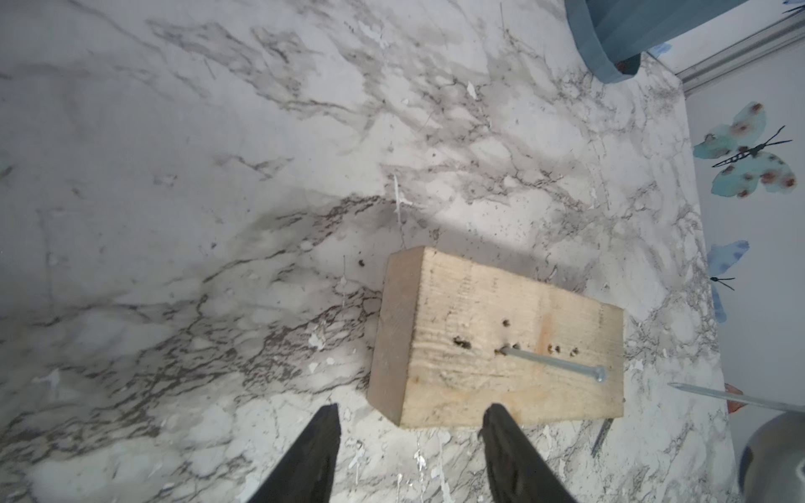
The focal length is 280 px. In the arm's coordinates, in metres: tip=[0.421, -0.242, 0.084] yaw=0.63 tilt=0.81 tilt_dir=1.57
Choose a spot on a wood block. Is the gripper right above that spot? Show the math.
Wood block: pixel (459, 308)
Where the gripper would land: (341, 375)
Error right in the picture ≈ 0.047 m
Error up in the picture ≈ 0.032 m
Picture right, in the arm's axes = (cos(yaw), sin(yaw)) = (cos(0.63), sin(0.63)) = (0.808, 0.589)
Picture up, in the arm's axes = (-sin(yaw), cos(yaw)) = (-0.589, 0.808)
Move = error right · picture right + error up · picture up = 0.047 · (0.808, 0.589) + 0.032 · (-0.589, 0.808) = (0.019, 0.054) m
Goal = tip + move = (0.421, -0.242) + (0.019, 0.054) = (0.440, -0.188) m
Length of the move = √(0.019² + 0.054²) = 0.057 m
Lined up (within 0.02 m)? 0.057 ≥ 0.02, so no
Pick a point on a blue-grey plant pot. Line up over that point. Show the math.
Blue-grey plant pot: pixel (602, 67)
Where the gripper would land: (341, 375)
Error right in the picture ≈ 0.267 m
Error up in the picture ≈ 0.269 m
Picture right, in the arm's axes = (cos(yaw), sin(yaw)) = (cos(0.63), sin(0.63)) = (0.808, 0.589)
Picture up, in the arm's axes = (-sin(yaw), cos(yaw)) = (-0.589, 0.808)
Move = error right · picture right + error up · picture up = 0.267 · (0.808, 0.589) + 0.269 · (-0.589, 0.808) = (0.057, 0.375) m
Goal = tip + move = (0.421, -0.242) + (0.057, 0.375) = (0.478, 0.133) m
Length of the move = √(0.057² + 0.375²) = 0.379 m
Already lined up (within 0.02 m)? 0.379 ≥ 0.02, so no
